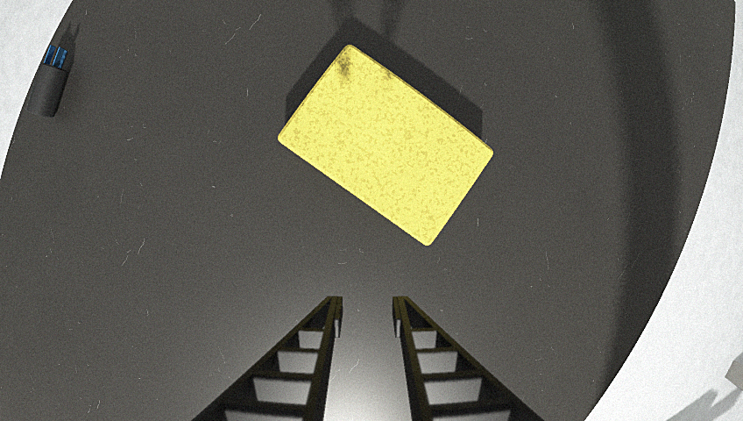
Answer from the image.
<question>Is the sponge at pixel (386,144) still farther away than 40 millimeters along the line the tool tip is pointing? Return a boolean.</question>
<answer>True</answer>
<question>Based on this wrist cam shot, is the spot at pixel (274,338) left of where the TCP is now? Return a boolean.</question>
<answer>True</answer>
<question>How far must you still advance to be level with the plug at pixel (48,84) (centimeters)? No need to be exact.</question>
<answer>8 centimeters.</answer>
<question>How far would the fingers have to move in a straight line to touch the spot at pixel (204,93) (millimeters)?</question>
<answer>182 millimeters.</answer>
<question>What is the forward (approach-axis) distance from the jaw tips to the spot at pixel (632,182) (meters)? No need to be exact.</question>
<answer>0.12 meters.</answer>
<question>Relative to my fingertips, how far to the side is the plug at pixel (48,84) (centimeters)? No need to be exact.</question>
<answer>Left by 24 centimeters.</answer>
